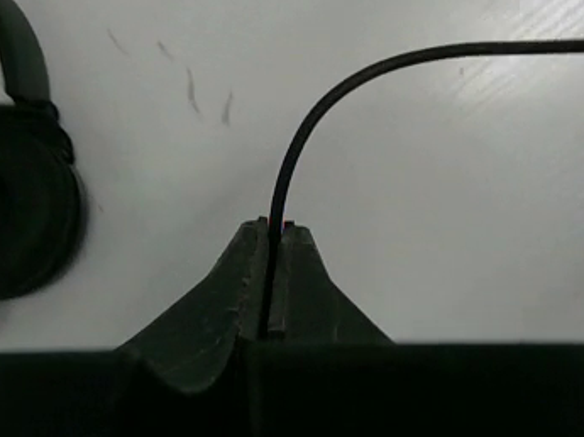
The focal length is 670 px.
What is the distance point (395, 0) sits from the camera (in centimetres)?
26.0

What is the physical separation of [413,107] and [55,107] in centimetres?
15.1

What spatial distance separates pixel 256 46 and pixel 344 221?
0.081 metres

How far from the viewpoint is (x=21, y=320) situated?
0.303m

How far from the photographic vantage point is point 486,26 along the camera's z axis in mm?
256

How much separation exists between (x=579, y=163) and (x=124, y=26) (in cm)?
19.6

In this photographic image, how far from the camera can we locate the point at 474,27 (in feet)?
0.842

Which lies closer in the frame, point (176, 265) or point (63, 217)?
point (63, 217)

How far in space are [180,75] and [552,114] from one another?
0.502 ft

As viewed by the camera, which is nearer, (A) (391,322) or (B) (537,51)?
(B) (537,51)

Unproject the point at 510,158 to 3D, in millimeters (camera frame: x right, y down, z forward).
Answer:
(88, -24, 262)

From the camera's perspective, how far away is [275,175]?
277 mm

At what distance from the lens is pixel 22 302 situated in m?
0.301

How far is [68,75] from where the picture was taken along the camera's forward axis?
0.933 ft

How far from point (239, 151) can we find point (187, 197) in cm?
3.0

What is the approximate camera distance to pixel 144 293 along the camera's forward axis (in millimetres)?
293

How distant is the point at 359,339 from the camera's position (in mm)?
84

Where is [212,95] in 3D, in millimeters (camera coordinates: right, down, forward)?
(-33, -52, 276)

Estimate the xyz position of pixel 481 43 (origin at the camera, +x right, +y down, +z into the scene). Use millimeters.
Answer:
(76, -70, 257)

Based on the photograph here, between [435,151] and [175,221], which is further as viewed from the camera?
[175,221]

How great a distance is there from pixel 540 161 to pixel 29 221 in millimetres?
198
